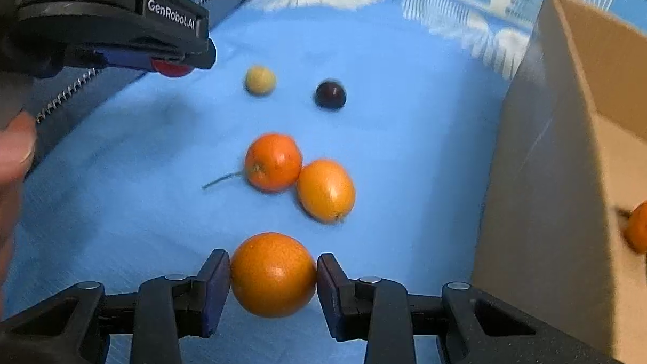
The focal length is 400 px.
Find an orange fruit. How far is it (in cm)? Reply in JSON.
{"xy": [273, 270], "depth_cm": 12.7}
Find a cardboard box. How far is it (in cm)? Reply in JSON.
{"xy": [611, 152], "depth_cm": 27.0}
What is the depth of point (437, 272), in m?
0.232
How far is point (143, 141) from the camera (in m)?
0.296
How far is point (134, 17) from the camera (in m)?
0.113
